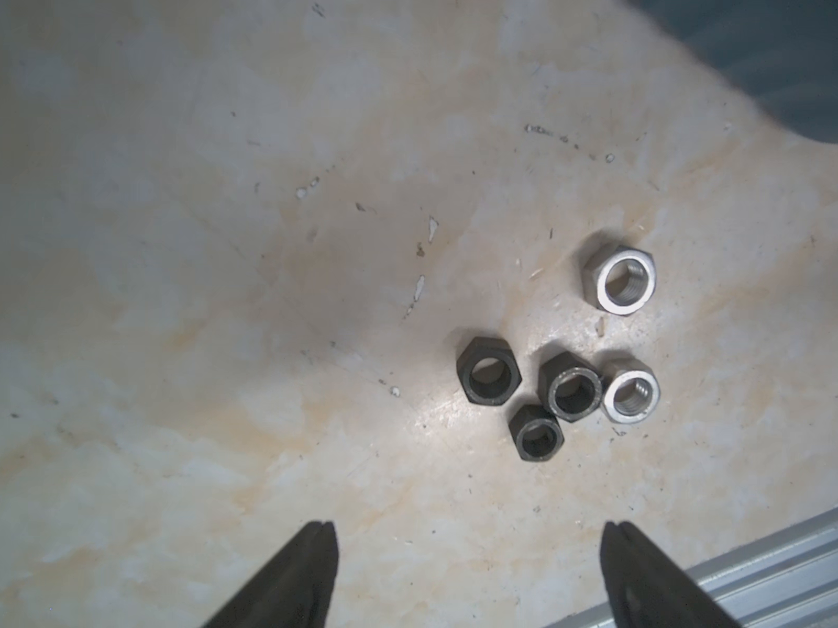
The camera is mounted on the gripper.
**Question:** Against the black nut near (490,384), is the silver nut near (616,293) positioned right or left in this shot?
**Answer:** right

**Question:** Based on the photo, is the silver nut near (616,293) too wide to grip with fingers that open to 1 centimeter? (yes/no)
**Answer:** yes

